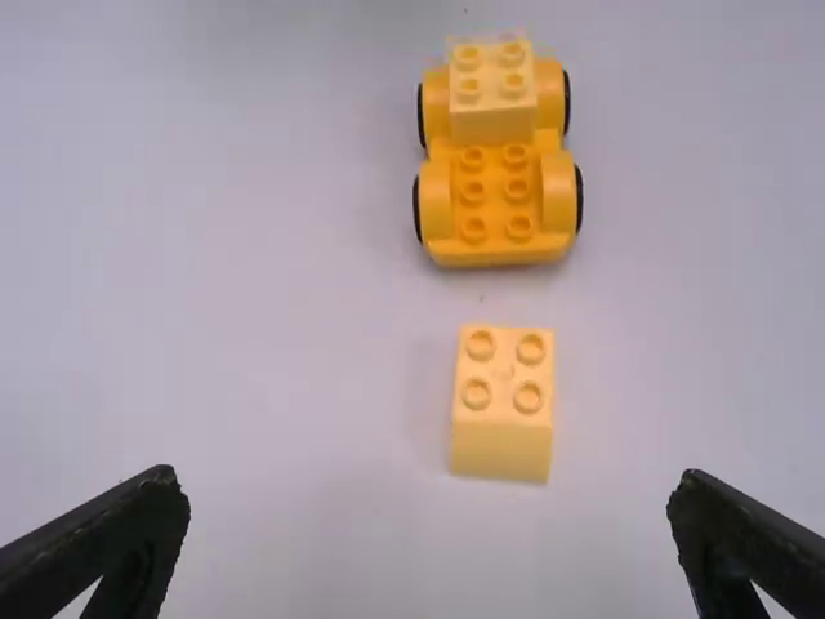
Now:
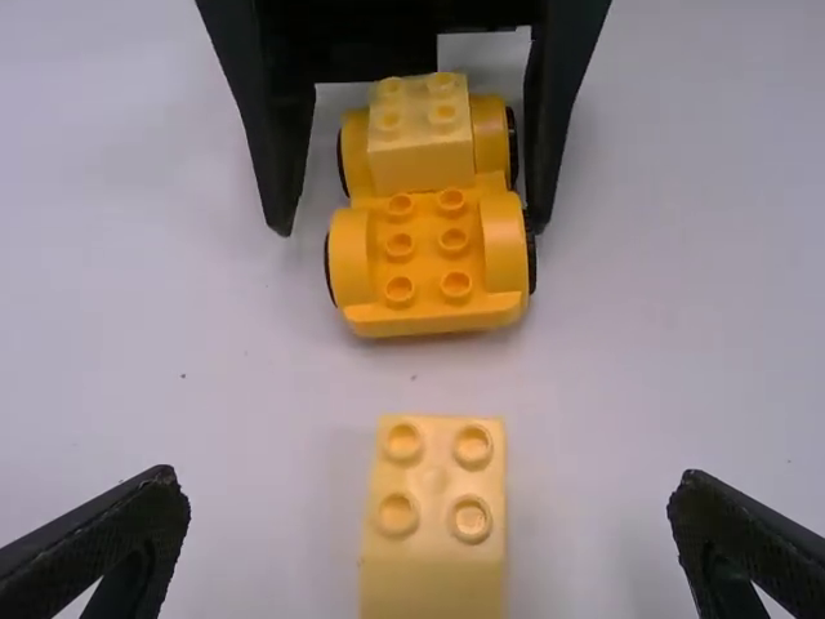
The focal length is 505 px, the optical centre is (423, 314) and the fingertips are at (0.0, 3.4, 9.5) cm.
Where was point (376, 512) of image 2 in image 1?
[462, 390]
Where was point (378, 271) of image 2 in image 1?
[456, 213]
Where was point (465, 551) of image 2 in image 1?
[525, 418]
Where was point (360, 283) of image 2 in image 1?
[443, 222]
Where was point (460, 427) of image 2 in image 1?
[523, 334]
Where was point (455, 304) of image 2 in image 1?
[518, 242]
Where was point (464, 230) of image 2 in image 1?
[526, 180]
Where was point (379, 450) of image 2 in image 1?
[463, 348]
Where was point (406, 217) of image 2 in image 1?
[479, 167]
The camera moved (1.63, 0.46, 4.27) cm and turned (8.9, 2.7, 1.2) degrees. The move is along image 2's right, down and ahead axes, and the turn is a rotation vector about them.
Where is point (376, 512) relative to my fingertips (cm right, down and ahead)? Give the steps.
In image 1: (462, 390)
Lens distortion: small
Without the rotation = (462, 390) rotated by (-8.9, -2.7, -1.2) degrees = (442, 472)
Shift in x = 442 - 376 = 66 px
Pixels from centre = 442 - 423 = 19 px
Depth = (focal length * move right - pixels from centre * move ahead) / shift = (505 * 1.63 - 19 * 4.27) / 66 = (823.15 - 81.13) / 66 = 742.02 / 66 = 11.2 cm
Right of the camera = (x - centre x) * depth / focal length = (376 - 423) * 11.2 / 505 = -1.0 cm
Down from the camera = (y - centre y) * depth / focal length = (512 - 314) * 11.2 / 505 = 4.4 cm
Offset = (right, down, depth) - fingertips = (-1.0, 4.4, 11.2) - (0.0, 3.4, 9.5) = (-1.0, 1.0, 1.7) cm
Would closing now pinch that exact spot? maybe
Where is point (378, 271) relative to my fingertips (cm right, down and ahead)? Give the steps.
In image 1: (456, 213)
Lens distortion: small
Without the rotation = (456, 213) rotated by (-8.9, -2.7, -1.2) degrees = (430, 292)
Shift in x = 430 - 378 = 52 px
Pixels from centre = 430 - 423 = 7 px
Depth = (focal length * move right - pixels from centre * move ahead) / shift = (505 * 1.63 - 7 * 4.27) / 52 = (823.15 - 29.89) / 52 = 793.26 / 52 = 15.3 cm
Right of the camera = (x - centre x) * depth / focal length = (378 - 423) * 15.3 / 505 = -1.4 cm
Down from the camera = (y - centre y) * depth / focal length = (271 - 314) * 15.3 / 505 = -1.3 cm
Offset = (right, down, depth) - fingertips = (-1.4, -1.3, 15.3) - (0.0, 3.4, 9.5) = (-1.4, -4.7, 5.8) cm
Would closing now pinch that exact spot? no
